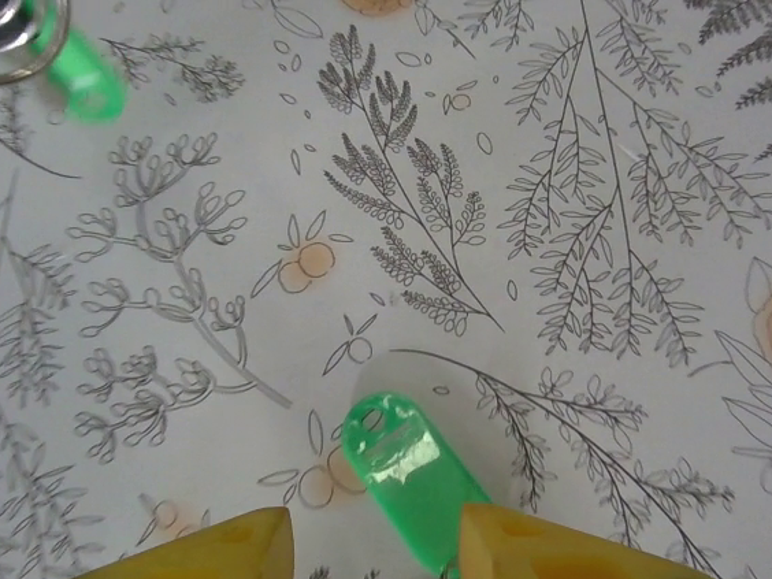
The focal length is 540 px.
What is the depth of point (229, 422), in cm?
13.8
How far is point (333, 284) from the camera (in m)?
0.148
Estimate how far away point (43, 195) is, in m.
0.164
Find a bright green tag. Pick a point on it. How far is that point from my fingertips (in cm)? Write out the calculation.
Where the fingertips would meet: pixel (376, 531), depth: about 9.3 cm
Bright green tag: pixel (397, 452), depth: about 13.1 cm
Ahead = object depth - fingertip depth = 13.1 - 9.3 = 3.8 cm
Right of the fingertips: about 0.6 cm
Down from the fingertips: about -0.5 cm
Straight-line distance = sqrt(ahead^2 + right^2 + down^2) = sqrt(3.8^2 + 0.6^2 + (-0.5)^2) = 3.9 cm
